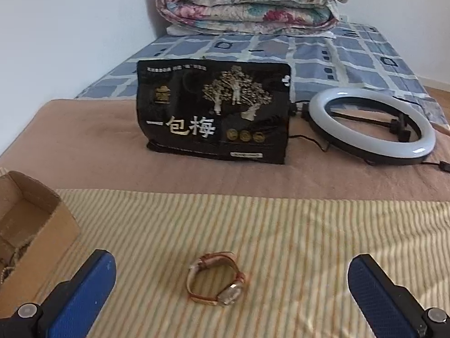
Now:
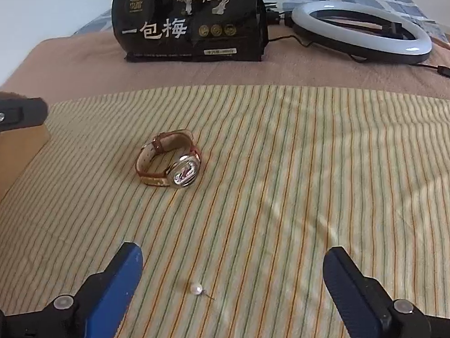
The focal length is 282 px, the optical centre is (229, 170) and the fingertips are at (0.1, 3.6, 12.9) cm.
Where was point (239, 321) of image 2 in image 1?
out of view
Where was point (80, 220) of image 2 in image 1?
[134, 331]
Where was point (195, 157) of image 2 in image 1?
[241, 282]
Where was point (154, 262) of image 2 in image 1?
out of view
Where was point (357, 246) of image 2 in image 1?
out of view
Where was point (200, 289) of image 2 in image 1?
out of view
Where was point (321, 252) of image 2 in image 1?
out of view
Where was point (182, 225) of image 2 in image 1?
out of view
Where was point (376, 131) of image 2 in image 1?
[387, 247]
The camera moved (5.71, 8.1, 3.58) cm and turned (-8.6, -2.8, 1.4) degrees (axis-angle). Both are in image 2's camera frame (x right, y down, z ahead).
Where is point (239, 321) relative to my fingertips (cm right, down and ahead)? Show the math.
In image 1: out of view, so can't triangulate
Depth ≈ 16.7 cm
Right of the camera ≈ 0.6 cm
Down from the camera ≈ 10.0 cm
From the fingertips = (right, down, depth) − fingertips = (0.6, 10.0, 16.7) − (0.1, 3.6, 12.9) = (0.5, 6.4, 3.8) cm
Would closing now pinch that exact spot? no
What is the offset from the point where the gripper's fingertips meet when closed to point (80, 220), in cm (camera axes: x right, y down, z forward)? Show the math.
In image 1: (134, 331)
Lens distortion: large, but it mostly cancels out here
Corrected for the turn = (134, 331) rotated by (8.6, 2.8, -1.4) degrees = (158, 279)
Parallax in x = 158 − 80 = 78 px
Pixels from centre = 158 − 229 = -71 px
Depth = (focal length × move right − pixels from centre × move ahead) / parallax = (282 × 5.71 − (-71) × 3.58) / 78 = (1610.22 − (-254.18)) / 78 = 1864.4 / 78 = 23.9 cm
Right of the camera ≈ -14.2 cm
Down from the camera ≈ 4.8 cm
From the fingertips = (right, down, depth) − fingertips = (-14.2, 4.8, 23.9) − (0.1, 3.6, 12.9) = (-14.3, 1.2, 11.0) cm
Would closing now pinch that exact spot? no
